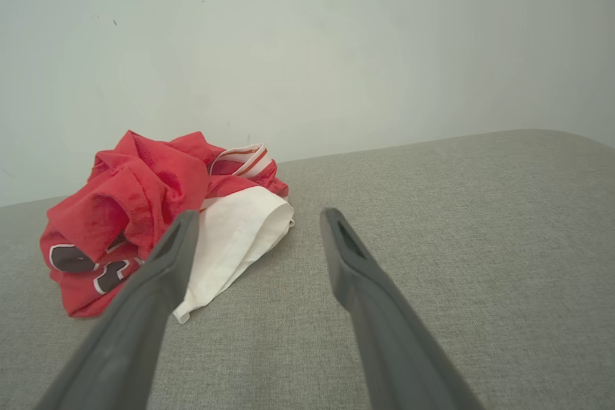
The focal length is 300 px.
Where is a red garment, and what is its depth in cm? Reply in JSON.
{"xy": [155, 178], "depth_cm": 20.1}
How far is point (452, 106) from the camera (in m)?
0.542
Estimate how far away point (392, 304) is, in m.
0.071
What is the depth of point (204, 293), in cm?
23.1
